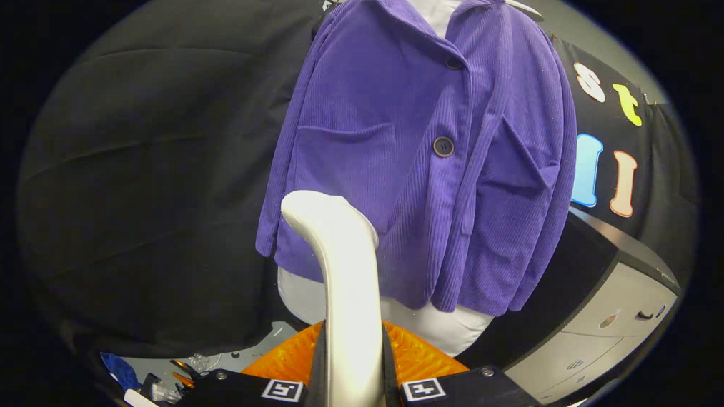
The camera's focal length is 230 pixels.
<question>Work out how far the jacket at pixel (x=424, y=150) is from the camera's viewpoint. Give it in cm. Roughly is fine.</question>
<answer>23 cm</answer>
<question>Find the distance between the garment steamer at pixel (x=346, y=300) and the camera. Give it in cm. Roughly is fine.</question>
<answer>11 cm</answer>
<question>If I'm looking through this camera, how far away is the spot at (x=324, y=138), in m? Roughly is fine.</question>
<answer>0.28 m</answer>
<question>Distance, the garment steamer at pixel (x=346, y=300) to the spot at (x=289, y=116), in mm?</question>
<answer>295 mm</answer>
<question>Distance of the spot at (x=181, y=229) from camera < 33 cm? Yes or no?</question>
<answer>No</answer>
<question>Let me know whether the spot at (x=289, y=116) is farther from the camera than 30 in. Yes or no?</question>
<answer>No</answer>
